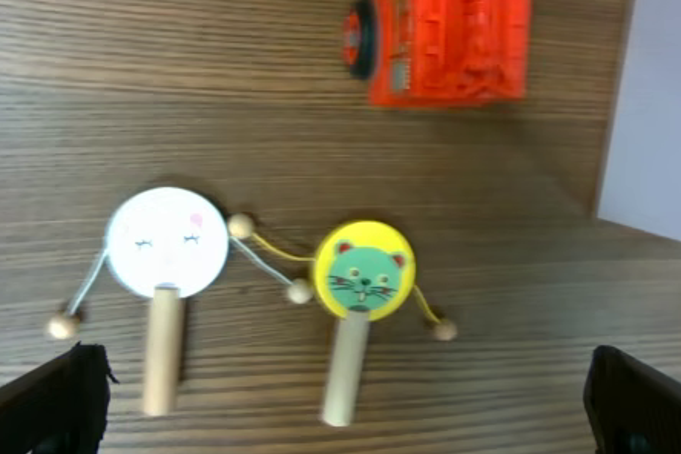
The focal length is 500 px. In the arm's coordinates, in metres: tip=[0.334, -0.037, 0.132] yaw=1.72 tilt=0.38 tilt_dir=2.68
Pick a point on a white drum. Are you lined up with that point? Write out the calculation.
White drum: pixel (167, 243)
Spot straight below the gripper: (281, 220)
Error right in the picture ≈ -0.049 m
Error up in the picture ≈ -0.006 m
Picture right, in the arm's axes = (cos(yaw), sin(yaw)) = (cos(1.72), sin(1.72)) = (-0.149, 0.989)
Picture up, in the arm's axes = (-sin(yaw), cos(yaw)) = (-0.989, -0.149)
Move = error right × picture right + error up × picture up = -0.049 × (-0.149, 0.989) + (-0.006) × (-0.989, -0.149) = (0.013, -0.048) m
Goal = tip + move = (0.334, -0.037) + (0.013, -0.048) = (0.347, -0.085) m
Length of the move = √(0.013² + (-0.048)²) = 0.050 m
Lined up (within 0.02 m)? 0.050 ≥ 0.02, so no
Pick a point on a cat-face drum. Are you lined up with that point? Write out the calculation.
Cat-face drum: pixel (365, 270)
Spot straight below the gripper: (281, 220)
Error right in the picture ≈ 0.040 m
Error up in the picture ≈ -0.024 m
Picture right, in the arm's axes = (cos(yaw), sin(yaw)) = (cos(1.72), sin(1.72)) = (-0.149, 0.989)
Picture up, in the arm's axes = (-sin(yaw), cos(yaw)) = (-0.989, -0.149)
Move = error right × picture right + error up × picture up = 0.040 × (-0.149, 0.989) + (-0.024) × (-0.989, -0.149) = (0.018, 0.043) m
Goal = tip + move = (0.334, -0.037) + (0.018, 0.043) = (0.352, 0.006) m
Length of the move = √(0.018² + 0.043²) = 0.047 m
Lined up (within 0.02 m)? 0.047 ≥ 0.02, so no
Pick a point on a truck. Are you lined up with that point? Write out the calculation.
Truck: pixel (450, 9)
Spot straight below the gripper: (281, 220)
Error right in the picture ≈ 0.053 m
Error up in the picture ≈ 0.085 m
Picture right, in the arm's axes = (cos(yaw), sin(yaw)) = (cos(1.72), sin(1.72)) = (-0.149, 0.989)
Picture up, in the arm's axes = (-sin(yaw), cos(yaw)) = (-0.989, -0.149)
Move = error right × picture right + error up × picture up = 0.053 × (-0.149, 0.989) + 0.085 × (-0.989, -0.149) = (-0.092, 0.040) m
Goal = tip + move = (0.334, -0.037) + (-0.092, 0.040) = (0.242, 0.003) m
Length of the move = √((-0.092)² + 0.040²) = 0.100 m
Lined up (within 0.02 m)? 0.100 ≥ 0.02, so no
